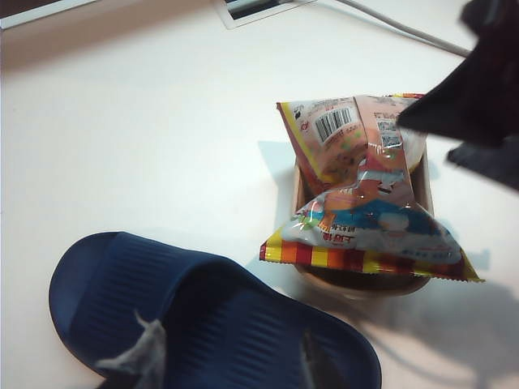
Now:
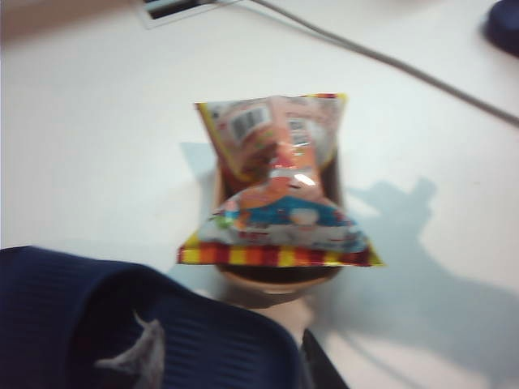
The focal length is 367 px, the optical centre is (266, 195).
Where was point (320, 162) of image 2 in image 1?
[410, 165]
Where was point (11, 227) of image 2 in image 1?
[107, 217]
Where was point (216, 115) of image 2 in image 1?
[298, 115]
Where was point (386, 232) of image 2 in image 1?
[477, 243]
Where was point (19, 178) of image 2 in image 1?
[114, 172]
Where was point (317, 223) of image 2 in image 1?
[408, 230]
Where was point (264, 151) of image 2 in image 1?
[351, 152]
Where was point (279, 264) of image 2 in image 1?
[363, 270]
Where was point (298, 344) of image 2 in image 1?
[379, 355]
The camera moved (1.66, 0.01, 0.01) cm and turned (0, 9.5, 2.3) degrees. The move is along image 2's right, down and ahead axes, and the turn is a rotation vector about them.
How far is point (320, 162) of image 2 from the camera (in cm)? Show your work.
Match in image 1: (410, 165)
Lens distortion: small
Corrected for the turn = (410, 165) rotated by (0, -9.5, -2.3) degrees = (342, 162)
Disparity in x = 342 - 320 = 22 px
Pixels from centre = 342 - 266 = 76 px
Depth = (focal length * move right - pixels from centre * move ahead) / disparity = (367 * 1.66 - 76 * 0.01) / 22 = (609.22 - 0.76) / 22 = 608.46 / 22 = 27.7 cm
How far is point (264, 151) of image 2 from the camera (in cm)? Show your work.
Match in image 1: (351, 152)
Lens distortion: small
Corrected for the turn = (351, 152) rotated by (0, -9.5, -2.3) degrees = (287, 151)
Disparity in x = 287 - 264 = 23 px
Pixels from centre = 287 - 266 = 21 px
Depth = (focal length * move right - pixels from centre * move ahead) / disparity = (367 * 1.66 - 21 * 0.01) / 23 = (609.22 - 0.21) / 23 = 609.01 / 23 = 26.5 cm
